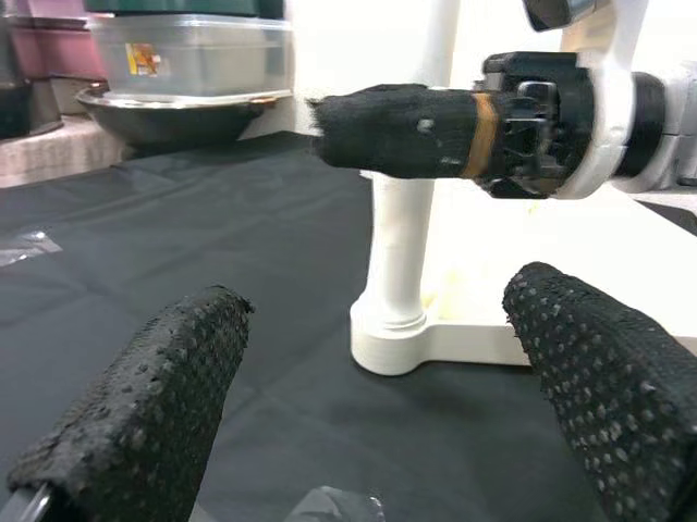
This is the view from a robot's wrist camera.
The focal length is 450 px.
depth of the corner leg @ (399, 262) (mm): 241
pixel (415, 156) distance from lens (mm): 155
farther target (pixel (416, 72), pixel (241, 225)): pixel (241, 225)
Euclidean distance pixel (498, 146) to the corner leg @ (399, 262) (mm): 95
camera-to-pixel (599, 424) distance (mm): 68
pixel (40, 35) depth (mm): 786
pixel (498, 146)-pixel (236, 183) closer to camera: pixel (498, 146)
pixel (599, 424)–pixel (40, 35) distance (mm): 1025
